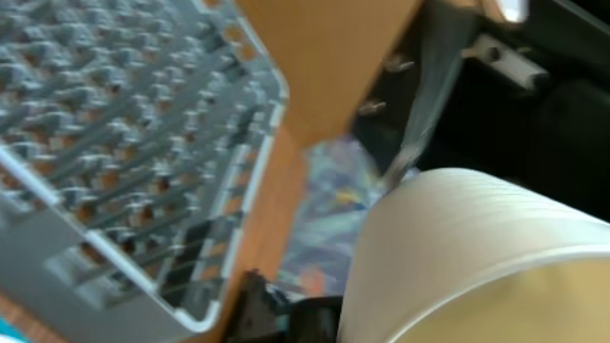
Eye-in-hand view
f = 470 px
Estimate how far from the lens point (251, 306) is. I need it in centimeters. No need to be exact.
It's about 60 cm away.
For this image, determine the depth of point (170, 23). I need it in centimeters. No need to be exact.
66 cm.
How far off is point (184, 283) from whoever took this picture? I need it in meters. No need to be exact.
It's about 0.45 m away.
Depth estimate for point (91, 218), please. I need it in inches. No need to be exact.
That's 17 in.
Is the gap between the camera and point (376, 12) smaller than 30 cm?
no
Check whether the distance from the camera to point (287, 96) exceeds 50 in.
no
